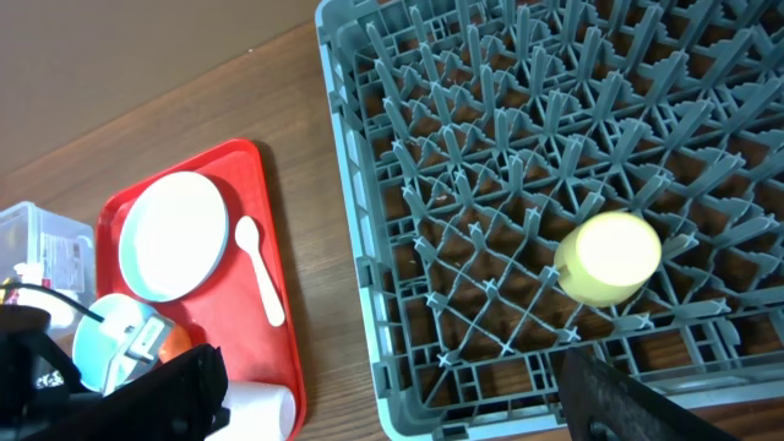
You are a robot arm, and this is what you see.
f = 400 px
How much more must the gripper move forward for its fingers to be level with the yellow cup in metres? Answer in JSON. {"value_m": 0.185}
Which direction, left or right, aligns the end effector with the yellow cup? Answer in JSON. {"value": "right"}
